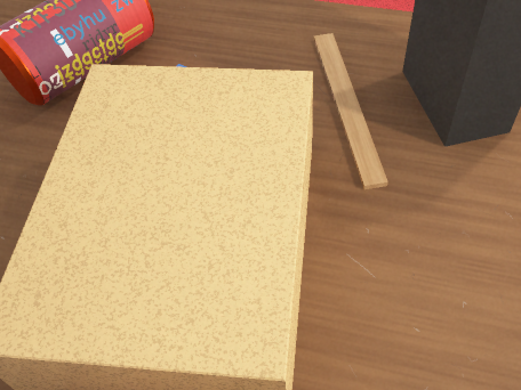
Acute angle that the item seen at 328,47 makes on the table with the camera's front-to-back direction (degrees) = 4
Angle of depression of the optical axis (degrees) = 53
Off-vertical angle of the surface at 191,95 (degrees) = 90
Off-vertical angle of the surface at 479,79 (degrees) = 0
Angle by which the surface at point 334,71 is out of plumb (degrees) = 89
